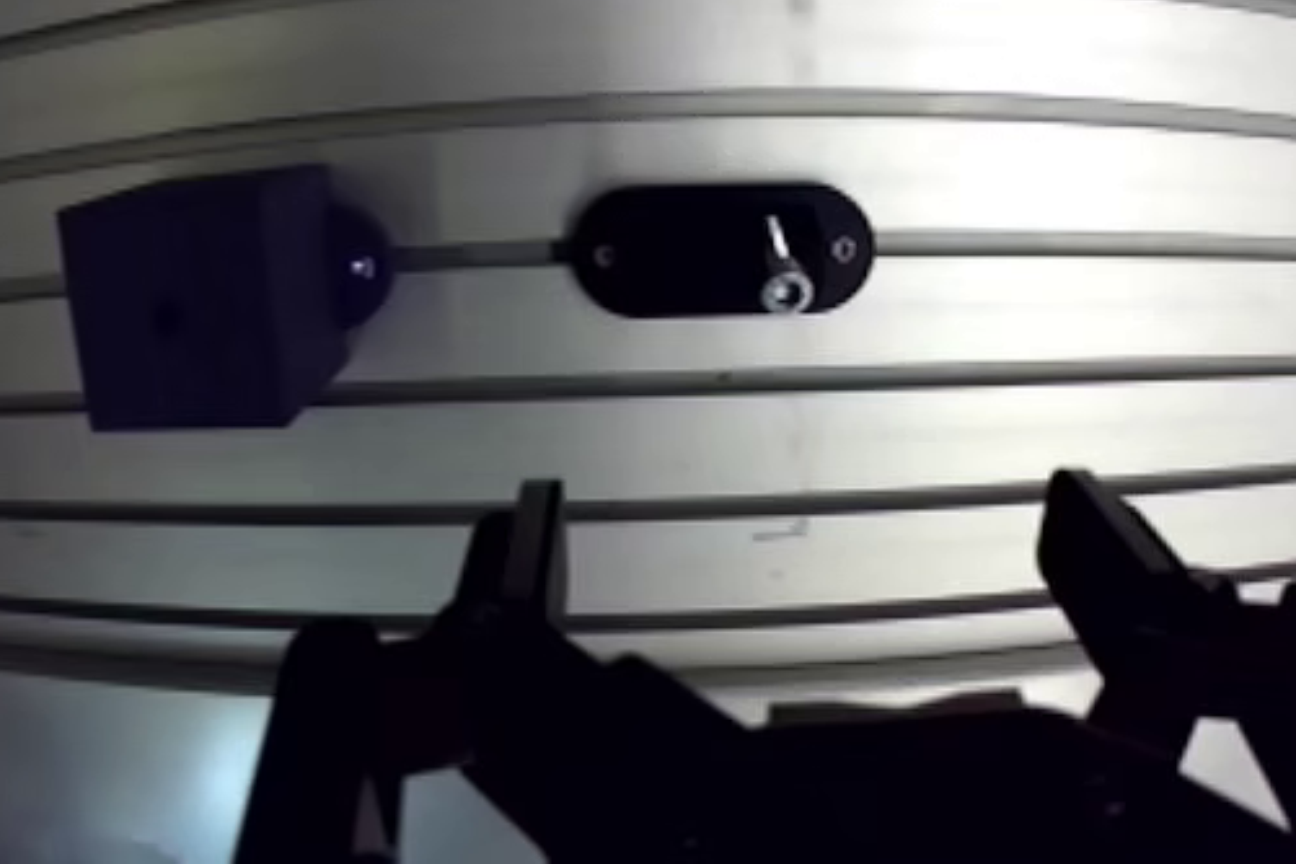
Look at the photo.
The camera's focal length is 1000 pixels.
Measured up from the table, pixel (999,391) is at 0 cm.
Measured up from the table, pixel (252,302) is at 7 cm.
